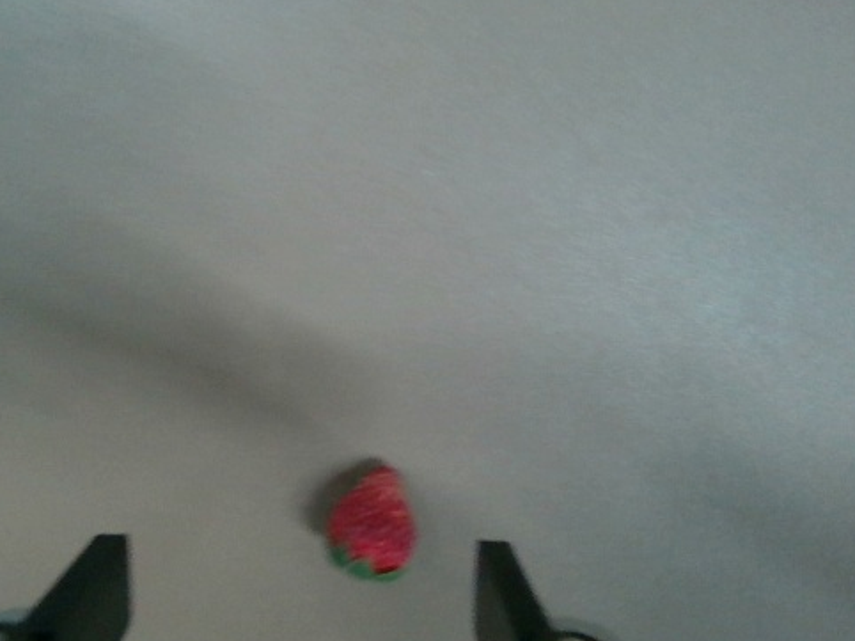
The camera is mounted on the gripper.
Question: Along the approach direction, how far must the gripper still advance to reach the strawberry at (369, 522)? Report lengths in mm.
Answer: 62 mm

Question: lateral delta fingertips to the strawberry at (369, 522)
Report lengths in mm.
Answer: Right 18 mm

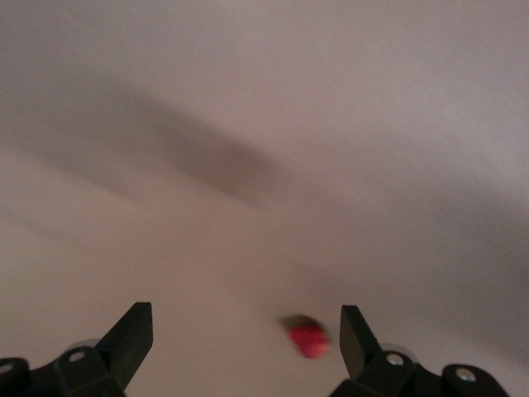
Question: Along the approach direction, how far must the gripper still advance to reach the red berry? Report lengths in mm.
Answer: 130 mm

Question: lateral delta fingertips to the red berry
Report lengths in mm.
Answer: Right 48 mm

